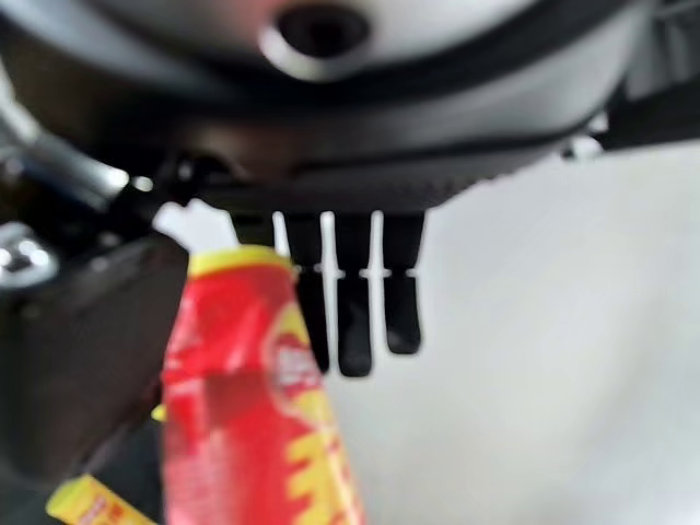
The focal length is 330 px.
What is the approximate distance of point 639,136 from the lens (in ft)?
0.406

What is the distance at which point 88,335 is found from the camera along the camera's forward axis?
61 mm

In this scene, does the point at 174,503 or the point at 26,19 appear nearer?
the point at 26,19

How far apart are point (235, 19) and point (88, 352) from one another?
0.204ft

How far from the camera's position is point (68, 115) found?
5.6cm

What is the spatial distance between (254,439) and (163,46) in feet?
0.304

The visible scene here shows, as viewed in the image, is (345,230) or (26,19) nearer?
(26,19)

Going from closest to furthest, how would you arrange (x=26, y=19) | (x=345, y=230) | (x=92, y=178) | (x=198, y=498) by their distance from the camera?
1. (x=26, y=19)
2. (x=92, y=178)
3. (x=198, y=498)
4. (x=345, y=230)

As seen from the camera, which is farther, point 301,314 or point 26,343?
point 301,314

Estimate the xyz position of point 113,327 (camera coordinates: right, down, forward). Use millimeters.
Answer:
(-46, 11, 65)

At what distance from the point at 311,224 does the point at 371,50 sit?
0.083 m

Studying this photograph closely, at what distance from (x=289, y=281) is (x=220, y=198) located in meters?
0.047

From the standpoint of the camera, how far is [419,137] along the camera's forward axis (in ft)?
0.182

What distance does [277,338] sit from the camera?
0.105 metres

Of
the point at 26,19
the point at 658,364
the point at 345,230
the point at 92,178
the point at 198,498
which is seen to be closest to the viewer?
the point at 26,19

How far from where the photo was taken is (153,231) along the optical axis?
0.070m

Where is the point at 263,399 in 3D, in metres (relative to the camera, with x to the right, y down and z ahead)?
(-0.026, 0.038, 0.098)

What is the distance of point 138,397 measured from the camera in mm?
79

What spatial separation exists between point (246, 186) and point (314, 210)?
0.020 m

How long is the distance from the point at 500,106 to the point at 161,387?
10.7cm

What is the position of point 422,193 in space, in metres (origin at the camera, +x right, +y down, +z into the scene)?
(0.017, -0.019, 0.077)

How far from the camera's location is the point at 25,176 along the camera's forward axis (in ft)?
0.201

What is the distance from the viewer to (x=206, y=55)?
4.4 centimetres
